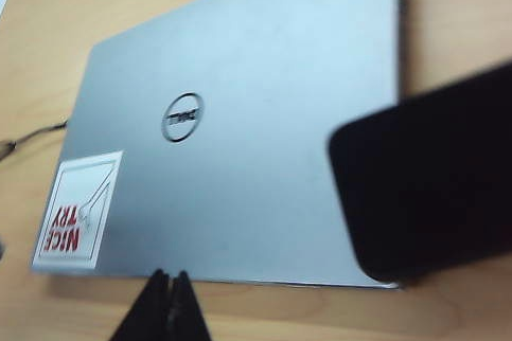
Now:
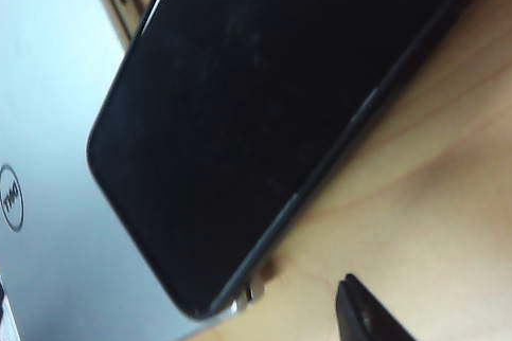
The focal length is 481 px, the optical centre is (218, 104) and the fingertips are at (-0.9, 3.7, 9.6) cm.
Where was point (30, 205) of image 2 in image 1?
[204, 132]
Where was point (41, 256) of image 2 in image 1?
[190, 171]
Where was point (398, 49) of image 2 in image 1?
out of view
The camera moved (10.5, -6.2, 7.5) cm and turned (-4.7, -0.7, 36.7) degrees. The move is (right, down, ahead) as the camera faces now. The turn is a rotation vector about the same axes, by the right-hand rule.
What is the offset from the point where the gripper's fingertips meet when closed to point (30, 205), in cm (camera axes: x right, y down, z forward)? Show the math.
Same point in image 1: (204, 132)
Lens distortion: small
With the camera's turn undone = (204, 132) rotated by (4.7, 0.7, -36.7) degrees = (217, 96)
Shift in x = 217 - 30 = 187 px
Pixels from centre = 217 - 218 = -1 px
Depth = (focal length × move right - pixels from centre × move ahead) / shift = (481 × 10.5 - (-1) × 7.5) / 187 = (5050.5 - (-7.5)) / 187 = 5058 / 187 = 27.0 cm
Right of the camera = (x - centre x) × depth / focal length = (30 - 218) × 27.0 / 481 = -10.6 cm
Down from the camera = (y - centre y) × depth / focal length = (205 - 104) × 27.0 / 481 = 5.7 cm
From the fingertips = (right, down, depth) - fingertips = (-10.6, 5.7, 27.0) - (-0.9, 3.7, 9.6) = (-9.7, 2.0, 17.4) cm
If I closed now, would that point be between the fingertips? no
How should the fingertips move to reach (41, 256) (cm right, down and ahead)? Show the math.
Same point in image 1: (190, 171)
Lens distortion: small
With the camera's turn undone = (190, 171) rotated by (4.7, 0.7, -36.7) degrees = (229, 135)
Shift in x = 229 - 41 = 188 px
Pixels from centre = 229 - 218 = 11 px
Depth = (focal length × move right - pixels from centre × move ahead) / shift = (481 × 10.5 - 11 × 7.5) / 188 = (5050.5 - 82.5) / 188 = 4968 / 188 = 26.4 cm
Right of the camera = (x - centre x) × depth / focal length = (41 - 218) × 26.4 / 481 = -9.7 cm
Down from the camera = (y - centre y) × depth / focal length = (256 - 104) × 26.4 / 481 = 8.3 cm
From the fingertips = (right, down, depth) - fingertips = (-9.7, 8.3, 26.4) - (-0.9, 3.7, 9.6) = (-8.8, 4.6, 16.8) cm
If I closed now, would that point be between the fingertips? no
